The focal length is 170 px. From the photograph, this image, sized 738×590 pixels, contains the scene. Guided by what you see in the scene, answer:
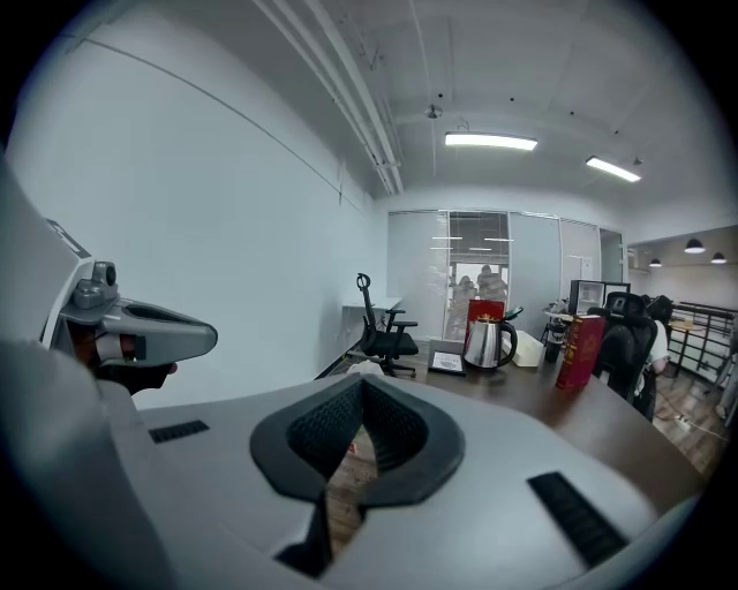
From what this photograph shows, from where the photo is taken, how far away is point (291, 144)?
1136 mm

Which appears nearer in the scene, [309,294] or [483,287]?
[309,294]

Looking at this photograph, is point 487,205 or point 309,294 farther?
point 487,205

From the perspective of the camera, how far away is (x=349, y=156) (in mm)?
2115

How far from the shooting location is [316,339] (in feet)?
5.51

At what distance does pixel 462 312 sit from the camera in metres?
2.81

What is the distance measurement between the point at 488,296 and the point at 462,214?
148.9 centimetres

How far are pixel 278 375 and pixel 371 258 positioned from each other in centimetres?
240.2

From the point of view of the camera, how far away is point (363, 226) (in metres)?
2.70

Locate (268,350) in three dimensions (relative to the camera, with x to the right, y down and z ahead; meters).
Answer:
(-0.708, 0.432, 1.119)

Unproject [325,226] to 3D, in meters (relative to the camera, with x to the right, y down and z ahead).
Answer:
(-0.428, -0.672, 1.732)

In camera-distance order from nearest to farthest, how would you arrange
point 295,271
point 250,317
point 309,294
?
point 250,317 < point 295,271 < point 309,294

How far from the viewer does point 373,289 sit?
10.061ft

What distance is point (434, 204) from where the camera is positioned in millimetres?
2827

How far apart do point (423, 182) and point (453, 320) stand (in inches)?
101.59

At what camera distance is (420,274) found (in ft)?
9.89

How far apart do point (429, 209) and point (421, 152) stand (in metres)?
1.16

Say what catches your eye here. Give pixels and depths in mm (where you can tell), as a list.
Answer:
- red box (580, 353)
- kettle (489, 343): 613 mm
